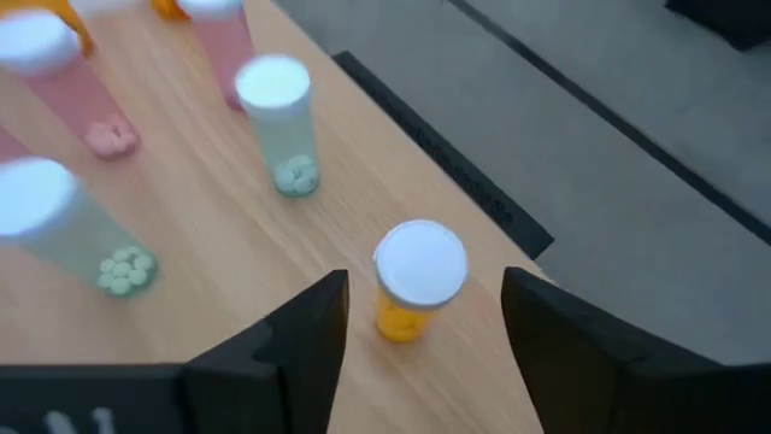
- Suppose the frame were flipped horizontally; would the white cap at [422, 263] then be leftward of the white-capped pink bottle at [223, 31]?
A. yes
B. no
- A
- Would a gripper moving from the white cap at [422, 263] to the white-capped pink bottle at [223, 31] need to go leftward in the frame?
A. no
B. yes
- B
